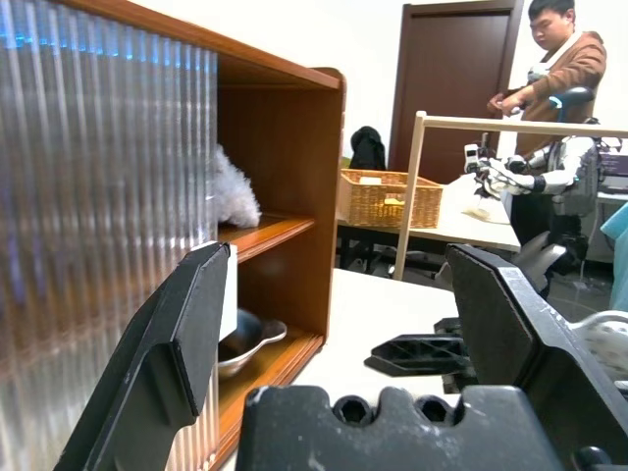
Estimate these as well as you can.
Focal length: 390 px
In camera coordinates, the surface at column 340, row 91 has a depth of 42.9 centimetres.
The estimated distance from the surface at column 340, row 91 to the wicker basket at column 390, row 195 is 75.1 centimetres.
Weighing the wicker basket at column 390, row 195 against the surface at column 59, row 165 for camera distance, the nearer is the surface at column 59, row 165.
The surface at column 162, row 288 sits 8.3 centimetres from the camera.
